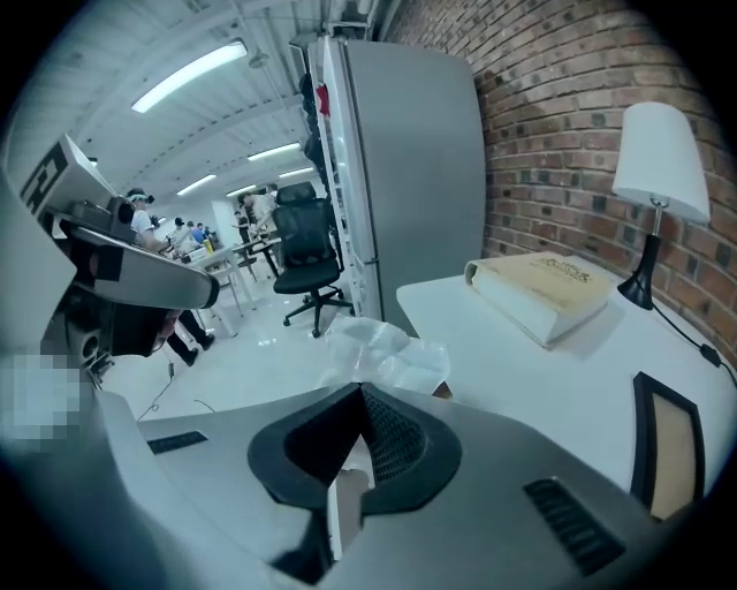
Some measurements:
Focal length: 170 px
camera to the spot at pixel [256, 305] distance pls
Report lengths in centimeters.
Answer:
192.6 centimeters.
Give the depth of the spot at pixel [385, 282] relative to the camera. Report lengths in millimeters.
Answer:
674 millimeters.
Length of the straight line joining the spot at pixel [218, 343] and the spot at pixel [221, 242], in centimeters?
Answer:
449.4 centimeters.
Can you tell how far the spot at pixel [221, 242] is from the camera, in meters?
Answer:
4.171 meters.
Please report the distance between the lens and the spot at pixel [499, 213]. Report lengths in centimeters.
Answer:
59.9 centimeters.
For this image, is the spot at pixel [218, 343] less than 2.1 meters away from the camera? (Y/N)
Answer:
Y.
